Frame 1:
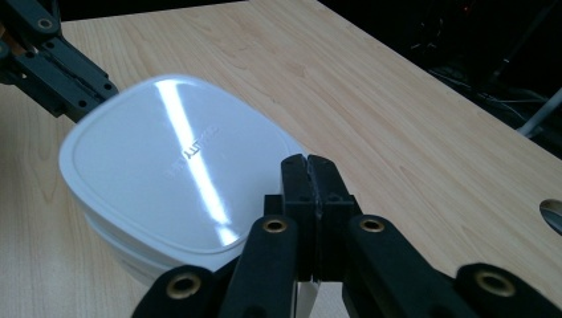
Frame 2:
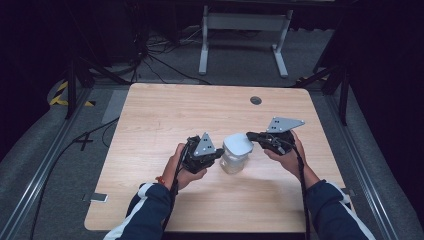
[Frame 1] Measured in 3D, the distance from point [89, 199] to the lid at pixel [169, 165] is 2.5 cm.
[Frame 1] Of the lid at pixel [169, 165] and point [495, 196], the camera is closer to the lid at pixel [169, 165].
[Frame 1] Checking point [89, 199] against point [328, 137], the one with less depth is point [89, 199].
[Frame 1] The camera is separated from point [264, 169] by 11.6 cm.
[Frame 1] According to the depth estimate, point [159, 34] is 41.5 cm from the camera.
